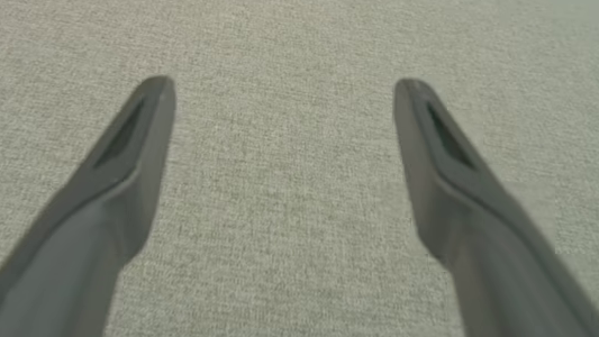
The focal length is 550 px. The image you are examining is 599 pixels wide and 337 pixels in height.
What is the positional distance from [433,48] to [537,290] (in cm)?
27.6

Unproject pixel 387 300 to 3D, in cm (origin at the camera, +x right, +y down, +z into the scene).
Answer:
(3.1, 4.6, 20.9)

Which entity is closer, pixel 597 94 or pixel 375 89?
pixel 375 89

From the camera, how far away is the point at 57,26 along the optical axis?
0.258m

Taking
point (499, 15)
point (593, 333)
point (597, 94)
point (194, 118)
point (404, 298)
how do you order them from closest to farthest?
point (593, 333) → point (404, 298) → point (194, 118) → point (597, 94) → point (499, 15)

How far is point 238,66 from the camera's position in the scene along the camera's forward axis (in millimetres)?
268

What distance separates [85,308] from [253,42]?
9.09 inches

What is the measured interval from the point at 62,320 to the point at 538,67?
336 millimetres

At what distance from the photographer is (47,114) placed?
8.70 inches

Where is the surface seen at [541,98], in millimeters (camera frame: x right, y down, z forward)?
(137, -40, 314)

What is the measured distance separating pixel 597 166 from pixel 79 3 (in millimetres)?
279

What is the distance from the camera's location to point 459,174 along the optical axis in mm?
82

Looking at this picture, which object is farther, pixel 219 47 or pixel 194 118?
pixel 219 47

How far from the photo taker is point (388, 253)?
0.220 metres

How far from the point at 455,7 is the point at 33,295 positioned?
14.41 inches

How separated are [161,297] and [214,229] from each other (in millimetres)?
31

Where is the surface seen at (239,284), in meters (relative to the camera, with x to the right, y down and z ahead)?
(-0.021, 0.039, 0.198)

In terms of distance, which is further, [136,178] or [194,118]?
[194,118]

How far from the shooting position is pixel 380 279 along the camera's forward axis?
0.213 meters

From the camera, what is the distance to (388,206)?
0.235 metres

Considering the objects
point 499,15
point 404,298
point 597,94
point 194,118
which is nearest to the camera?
point 404,298

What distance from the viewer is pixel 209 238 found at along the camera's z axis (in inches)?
8.08

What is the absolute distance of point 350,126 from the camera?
260 millimetres
